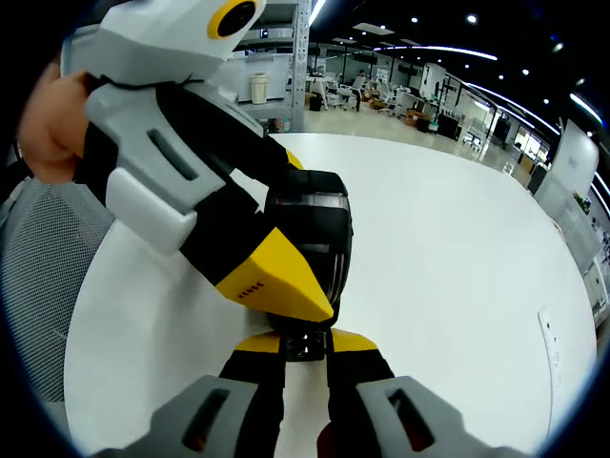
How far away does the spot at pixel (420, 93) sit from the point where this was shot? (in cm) 352.8 cm
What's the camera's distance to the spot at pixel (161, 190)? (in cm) 4.4 cm
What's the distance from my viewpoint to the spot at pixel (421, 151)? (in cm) 39.8 cm
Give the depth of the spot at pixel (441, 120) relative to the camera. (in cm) 323.2 cm
